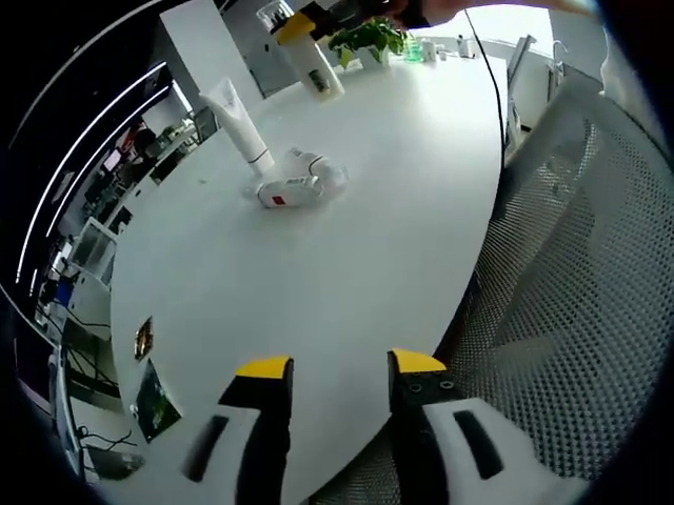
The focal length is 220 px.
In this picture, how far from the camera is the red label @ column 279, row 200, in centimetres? 26.5cm
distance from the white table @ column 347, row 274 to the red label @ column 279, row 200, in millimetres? 136mm
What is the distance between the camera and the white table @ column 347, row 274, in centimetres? 19.5cm
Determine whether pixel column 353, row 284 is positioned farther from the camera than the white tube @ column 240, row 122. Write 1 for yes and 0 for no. 0
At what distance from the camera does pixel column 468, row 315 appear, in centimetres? 14.7cm
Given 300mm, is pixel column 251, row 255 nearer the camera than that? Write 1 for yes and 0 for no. 1
